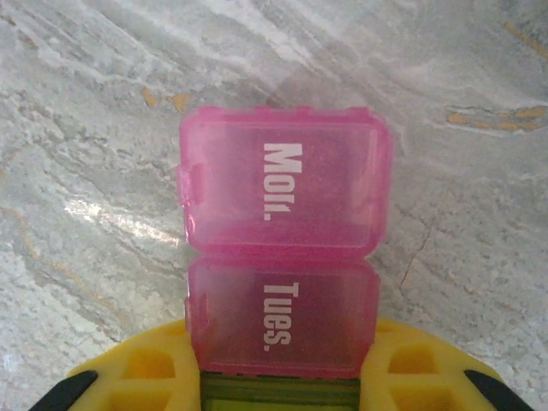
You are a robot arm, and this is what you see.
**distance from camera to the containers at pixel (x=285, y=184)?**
63mm

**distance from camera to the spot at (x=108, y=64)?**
80mm

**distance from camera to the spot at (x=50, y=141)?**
85mm

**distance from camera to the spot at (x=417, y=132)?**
81mm

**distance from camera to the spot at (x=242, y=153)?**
62mm

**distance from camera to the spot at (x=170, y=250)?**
91mm

